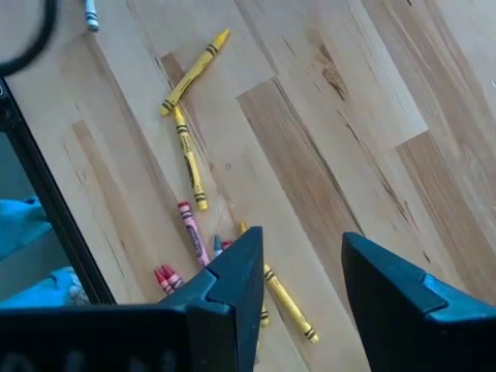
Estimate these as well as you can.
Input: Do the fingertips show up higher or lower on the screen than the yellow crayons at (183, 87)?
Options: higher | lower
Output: lower
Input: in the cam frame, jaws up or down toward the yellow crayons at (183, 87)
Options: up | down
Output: up
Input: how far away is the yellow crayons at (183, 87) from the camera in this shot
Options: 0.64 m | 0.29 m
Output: 0.29 m
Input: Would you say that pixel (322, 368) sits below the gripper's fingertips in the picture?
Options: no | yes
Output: yes
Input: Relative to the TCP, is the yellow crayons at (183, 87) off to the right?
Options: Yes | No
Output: No
